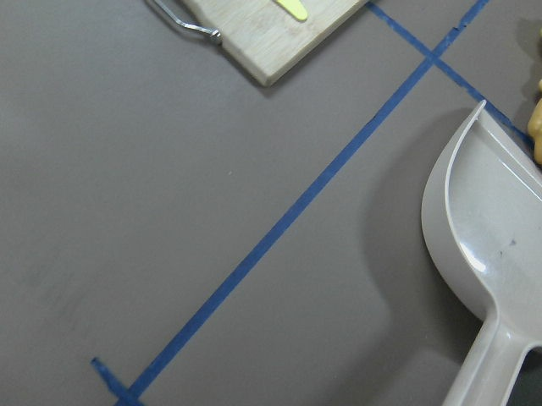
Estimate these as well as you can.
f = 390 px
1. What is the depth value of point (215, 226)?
About 31.5 centimeters from the camera.
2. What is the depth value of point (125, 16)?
About 34.5 centimeters from the camera.
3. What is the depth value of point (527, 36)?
About 40.7 centimeters from the camera.
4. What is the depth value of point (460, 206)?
About 34.9 centimeters from the camera.
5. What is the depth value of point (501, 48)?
About 39.8 centimeters from the camera.
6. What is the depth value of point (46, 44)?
About 32.9 centimeters from the camera.
